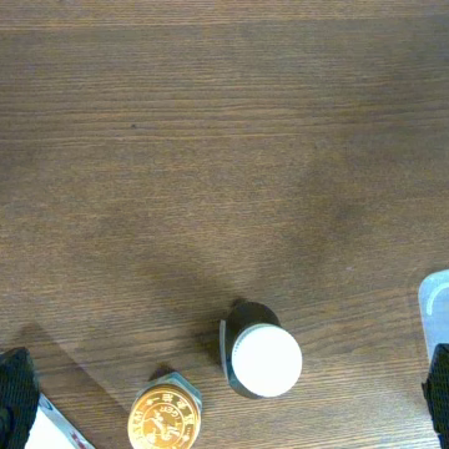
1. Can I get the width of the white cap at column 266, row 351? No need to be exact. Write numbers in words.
three centimetres
